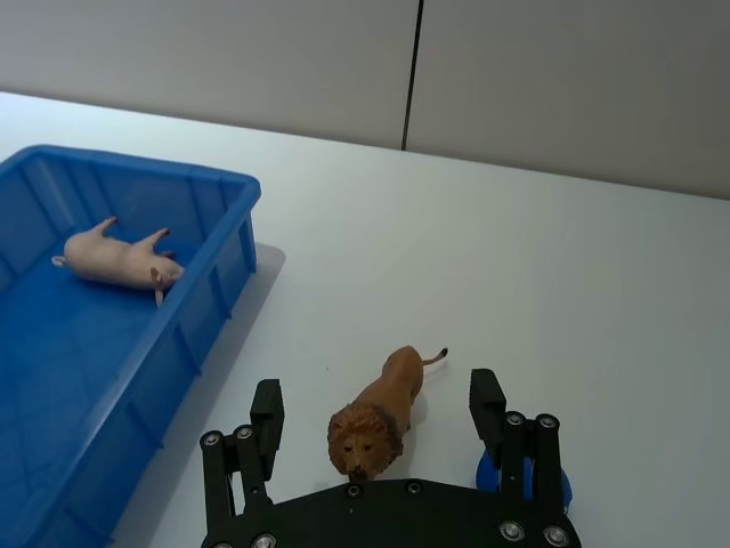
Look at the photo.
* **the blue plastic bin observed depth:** 27.1 cm
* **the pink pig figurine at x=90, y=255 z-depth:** 30.3 cm
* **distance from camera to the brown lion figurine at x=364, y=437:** 20.2 cm
